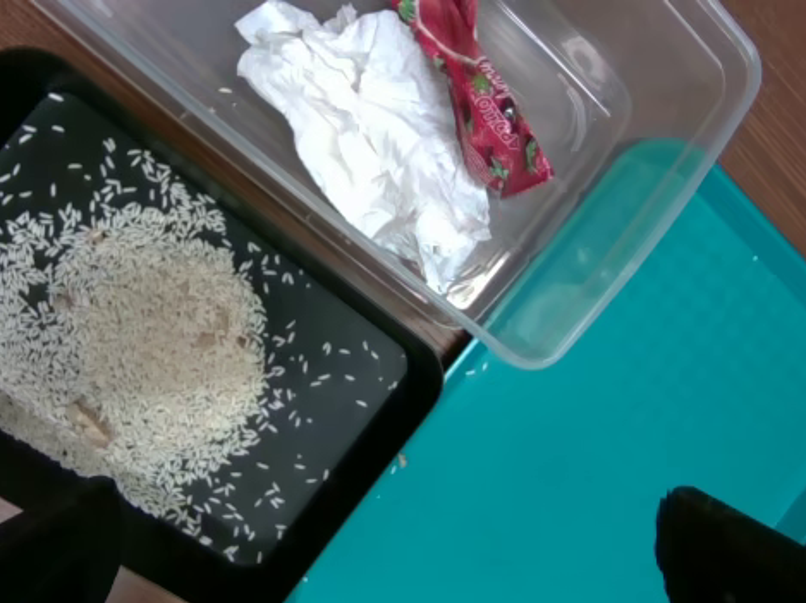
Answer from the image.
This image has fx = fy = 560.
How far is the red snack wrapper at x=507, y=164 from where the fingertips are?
233 mm.
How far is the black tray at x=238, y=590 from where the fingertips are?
284 mm.
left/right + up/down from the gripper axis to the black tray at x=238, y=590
Left 92 mm / down 222 mm.
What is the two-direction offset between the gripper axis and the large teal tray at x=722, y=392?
Right 233 mm / down 153 mm.
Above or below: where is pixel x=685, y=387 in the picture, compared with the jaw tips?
Above.
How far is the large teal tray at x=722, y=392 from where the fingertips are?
379 mm.
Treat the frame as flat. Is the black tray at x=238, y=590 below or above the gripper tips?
Below.
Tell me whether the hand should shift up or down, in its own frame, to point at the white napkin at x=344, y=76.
Up.
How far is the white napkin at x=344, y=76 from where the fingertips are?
246 mm.
